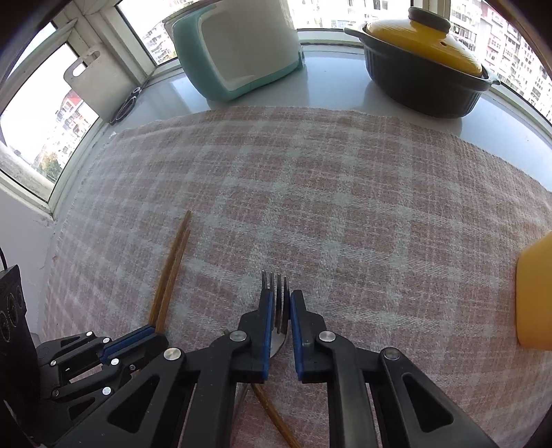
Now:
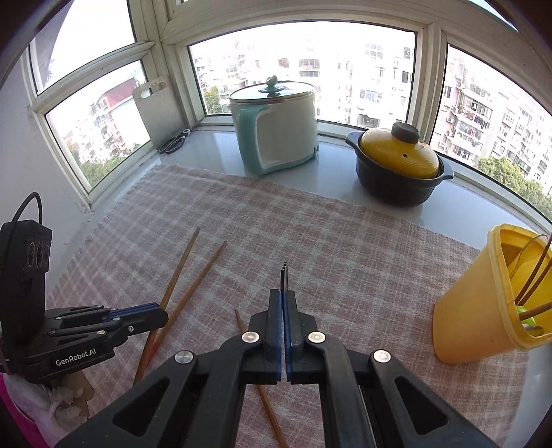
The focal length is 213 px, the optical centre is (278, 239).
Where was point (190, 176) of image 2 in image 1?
[140, 135]
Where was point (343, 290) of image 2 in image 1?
[402, 264]
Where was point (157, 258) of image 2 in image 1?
[112, 261]
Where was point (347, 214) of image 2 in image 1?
[374, 130]
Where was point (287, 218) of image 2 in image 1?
[280, 149]
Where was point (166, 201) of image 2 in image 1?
[115, 176]
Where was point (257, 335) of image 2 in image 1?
on the gripper
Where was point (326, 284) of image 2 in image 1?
[373, 258]
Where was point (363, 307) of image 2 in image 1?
[436, 289]
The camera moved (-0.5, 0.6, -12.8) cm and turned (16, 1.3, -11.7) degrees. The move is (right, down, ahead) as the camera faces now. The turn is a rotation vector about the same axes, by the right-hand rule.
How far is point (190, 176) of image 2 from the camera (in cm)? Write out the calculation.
In image 1: (140, 135)
Lens distortion: too large to triangulate
Estimated depth ≈ 43.0 cm
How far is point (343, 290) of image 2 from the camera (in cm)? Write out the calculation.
In image 1: (402, 264)
Lens distortion: too large to triangulate
Estimated depth ≈ 24.5 cm
